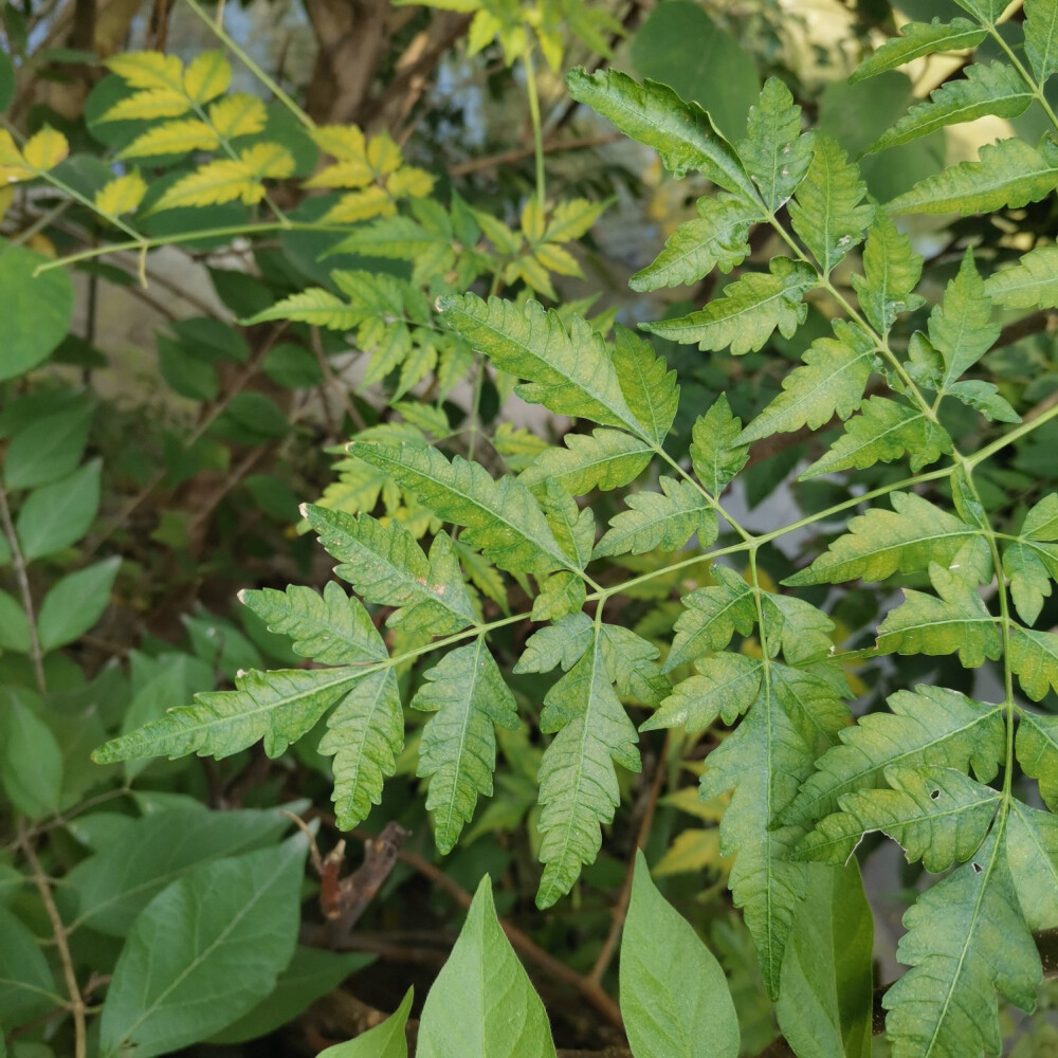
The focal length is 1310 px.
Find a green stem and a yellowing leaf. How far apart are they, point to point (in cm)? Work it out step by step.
Green stem: at (535, 128), depth ≈ 44.9 cm
Yellowing leaf: at (172, 140), depth ≈ 44.7 cm
Gap across the image ≈ 12.4 cm
Depth gap = 44.9 - 44.7 = 0.2 cm
Distance = √(gap across the image² + depth gap²) = √(12.4² + 0.2²) = 12.4 cm
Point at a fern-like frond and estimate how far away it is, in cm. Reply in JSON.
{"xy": [581, 768], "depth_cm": 27.1}
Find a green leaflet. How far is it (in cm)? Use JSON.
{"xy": [753, 819], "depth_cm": 26.8}
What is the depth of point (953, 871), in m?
0.262
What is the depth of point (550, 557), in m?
0.282
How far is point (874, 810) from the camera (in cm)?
25.7
